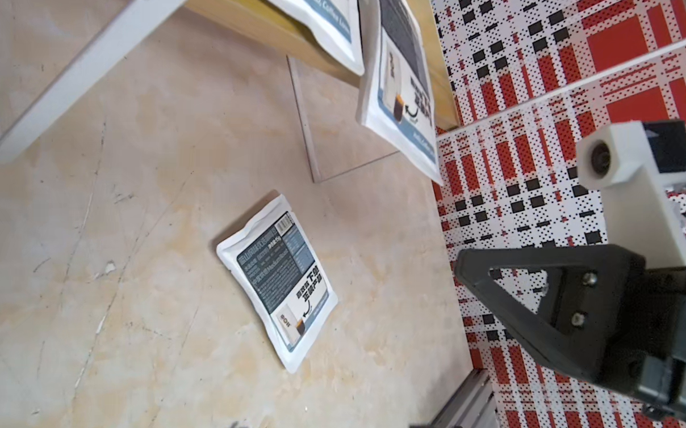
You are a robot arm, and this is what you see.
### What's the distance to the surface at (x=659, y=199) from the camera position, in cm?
around 21.7 cm

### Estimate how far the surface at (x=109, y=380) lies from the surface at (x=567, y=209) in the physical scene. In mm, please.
around 717 mm

